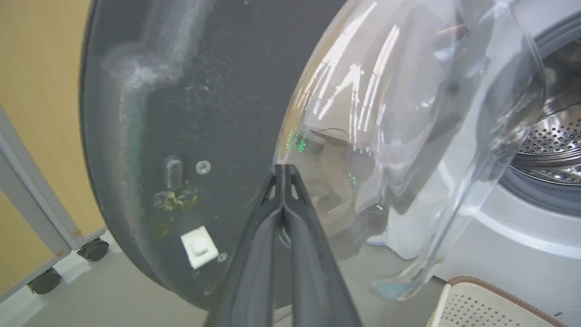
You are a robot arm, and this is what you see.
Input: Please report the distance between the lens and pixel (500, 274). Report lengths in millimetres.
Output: 462 millimetres
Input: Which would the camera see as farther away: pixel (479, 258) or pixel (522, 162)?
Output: pixel (479, 258)
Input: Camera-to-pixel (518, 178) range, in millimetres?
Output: 393 millimetres
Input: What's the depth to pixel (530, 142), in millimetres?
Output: 374 millimetres
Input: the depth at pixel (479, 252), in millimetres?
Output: 470 millimetres
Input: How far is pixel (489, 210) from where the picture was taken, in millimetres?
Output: 439 millimetres
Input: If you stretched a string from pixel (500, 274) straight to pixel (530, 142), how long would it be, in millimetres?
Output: 302 millimetres
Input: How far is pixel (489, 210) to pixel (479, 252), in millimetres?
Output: 106 millimetres
